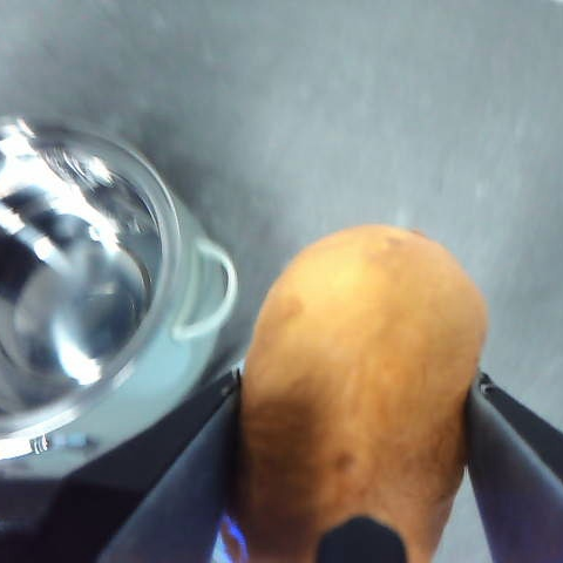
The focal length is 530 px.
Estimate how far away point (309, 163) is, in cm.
53.2
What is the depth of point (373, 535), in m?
0.072
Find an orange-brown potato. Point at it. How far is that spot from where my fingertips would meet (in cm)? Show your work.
Where the fingertips would meet: pixel (352, 381), depth ≈ 13.4 cm
Orange-brown potato: pixel (368, 339), depth ≈ 9.8 cm
Forward = object depth - fingertip depth = 9.8 - 13.4 = -3.6 cm
Right of the fingertips ≈ 0.3 cm
Down from the fingertips ≈ -1.5 cm
Total distance = sqrt(forward^2 + right^2 + down^2) = sqrt((-3.6)^2 + 0.3^2 + (-1.5)^2) = 3.9 cm
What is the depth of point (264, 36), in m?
0.581
